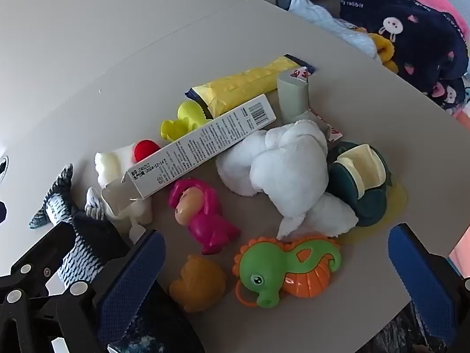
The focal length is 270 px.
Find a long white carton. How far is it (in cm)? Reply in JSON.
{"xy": [181, 156], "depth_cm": 20.9}
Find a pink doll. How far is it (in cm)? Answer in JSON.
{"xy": [193, 199], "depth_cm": 19.8}
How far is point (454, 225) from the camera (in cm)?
19.9
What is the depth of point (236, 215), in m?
0.23
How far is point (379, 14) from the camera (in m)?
0.45
